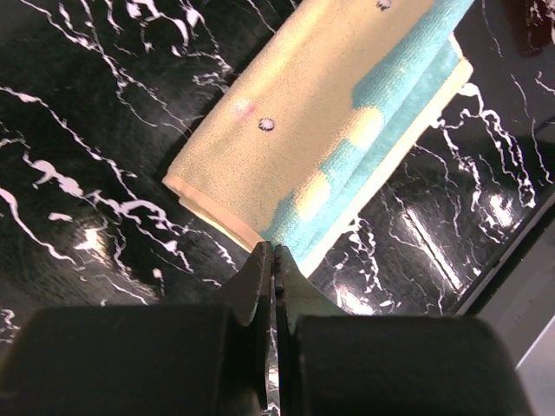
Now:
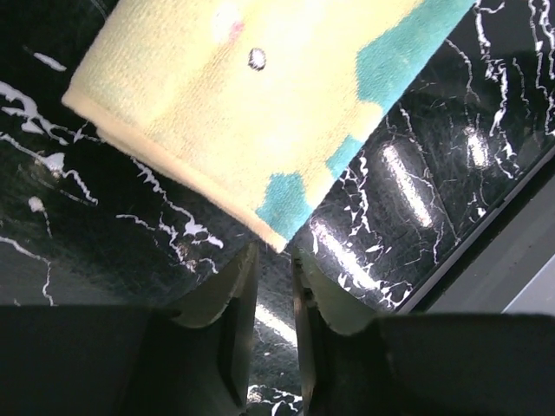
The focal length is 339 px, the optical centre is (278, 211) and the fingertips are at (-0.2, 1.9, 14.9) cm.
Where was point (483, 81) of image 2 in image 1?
[458, 172]
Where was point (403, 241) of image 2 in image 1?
[411, 297]
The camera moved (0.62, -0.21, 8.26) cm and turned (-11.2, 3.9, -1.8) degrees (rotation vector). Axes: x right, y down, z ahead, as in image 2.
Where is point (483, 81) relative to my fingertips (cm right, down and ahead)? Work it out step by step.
Match in image 1: (458, 172)
Lens distortion: small
With the camera's turn undone = (458, 172) rotated by (11.2, -3.9, 1.8) degrees = (438, 110)
Parallax in x = 438 - 483 = -45 px
Pixels from centre = 438 - 278 = 160 px
Depth = (focal length × move right - pixels from centre × move ahead) / parallax = (339 × 0.62 - 160 × 8.26) / (-45) = (210.18 - 1321.6) / (-45) = -1111.42 / (-45) = 24.7 cm
Right of the camera ≈ 15.1 cm
Down from the camera ≈ -9.6 cm
From the fingertips = (right, down, depth) - fingertips = (15.1, -9.6, 24.7) - (-0.2, 1.9, 14.9) = (15.3, -11.5, 9.8) cm
Would closing now pinch that exact spot? no
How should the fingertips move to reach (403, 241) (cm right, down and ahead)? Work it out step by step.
Match in image 1: (411, 297)
Lens distortion: small
With the camera's turn undone = (411, 297) rotated by (11.2, -3.9, 1.8) degrees = (380, 231)
Parallax in x = 380 - 403 = -23 px
Pixels from centre = 380 - 278 = 102 px
Depth = (focal length × move right - pixels from centre × move ahead) / parallax = (339 × 0.62 - 102 × 8.26) / (-23) = (210.18 - 842.52) / (-23) = -632.34 / (-23) = 27.5 cm
Right of the camera = (x - centre x) × depth / focal length = (403 - 278) × 27.5 / 339 = 10.1 cm
Down from the camera = (y - centre y) × depth / focal length = (241 - 211) × 27.5 / 339 = 2.4 cm
From the fingertips = (right, down, depth) - fingertips = (10.1, 2.4, 27.5) - (-0.2, 1.9, 14.9) = (10.3, 0.5, 12.6) cm
Would closing now pinch that exact spot? no
